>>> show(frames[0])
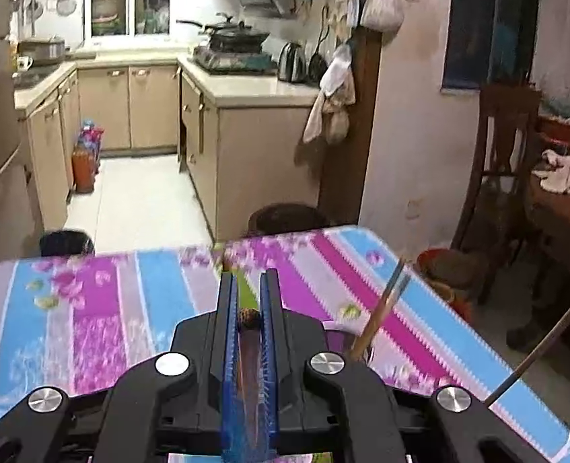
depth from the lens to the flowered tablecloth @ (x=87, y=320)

0.58 metres

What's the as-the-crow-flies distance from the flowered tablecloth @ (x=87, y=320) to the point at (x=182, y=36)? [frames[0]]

3.26 metres

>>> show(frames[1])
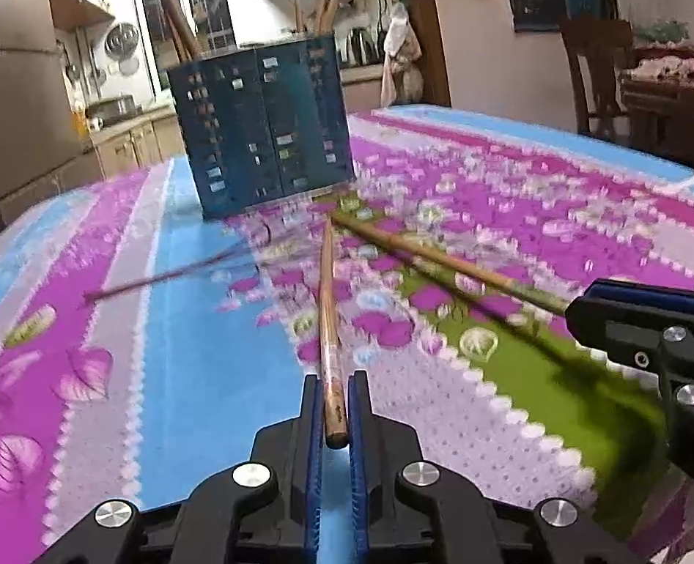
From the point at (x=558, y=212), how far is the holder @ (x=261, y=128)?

0.25 metres

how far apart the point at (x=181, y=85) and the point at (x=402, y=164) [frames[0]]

1.69 metres

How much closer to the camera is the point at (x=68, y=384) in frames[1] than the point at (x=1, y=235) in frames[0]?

0.76 metres

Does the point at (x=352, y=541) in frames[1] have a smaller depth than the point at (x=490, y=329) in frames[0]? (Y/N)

Y

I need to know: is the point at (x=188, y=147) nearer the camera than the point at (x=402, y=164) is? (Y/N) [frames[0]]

N

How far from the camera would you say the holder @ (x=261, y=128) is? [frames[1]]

0.36 metres

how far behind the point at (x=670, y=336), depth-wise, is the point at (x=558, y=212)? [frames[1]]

0.19 metres

